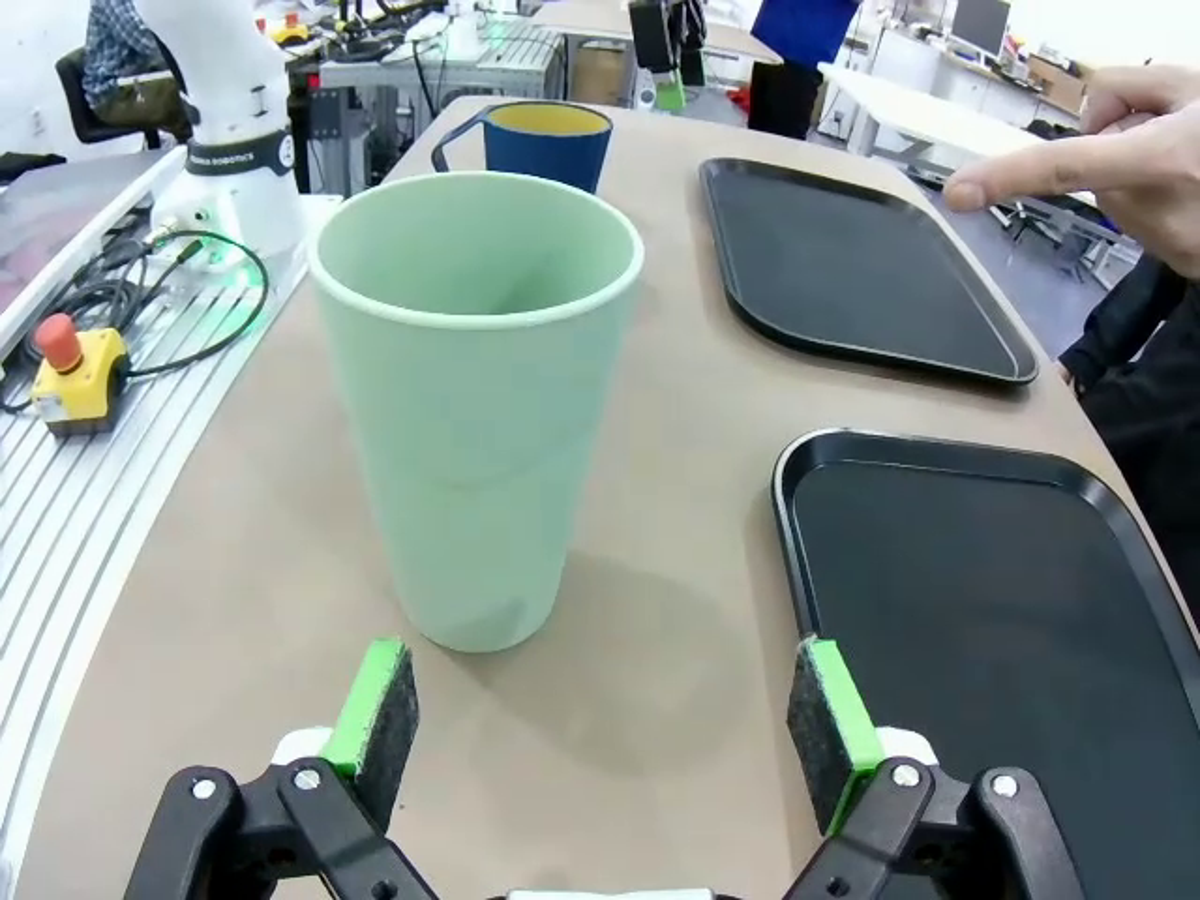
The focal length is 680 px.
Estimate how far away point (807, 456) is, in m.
0.351
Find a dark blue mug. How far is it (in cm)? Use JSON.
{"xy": [531, 143], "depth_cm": 35.2}
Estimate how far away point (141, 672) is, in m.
0.225
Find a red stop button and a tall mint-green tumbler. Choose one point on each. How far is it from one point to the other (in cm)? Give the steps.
Red stop button: at (62, 345), depth ≈ 42.9 cm
Tall mint-green tumbler: at (477, 426), depth ≈ 16.2 cm
Gap in the image plane ≈ 42.7 cm
Depth gap = 42.9 − 16.2 = 26.7 cm
Total distance = √(gap in the image plane² + depth gap²) = √(42.7² + 26.7²) = 50.4 cm
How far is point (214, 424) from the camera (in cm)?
32.6
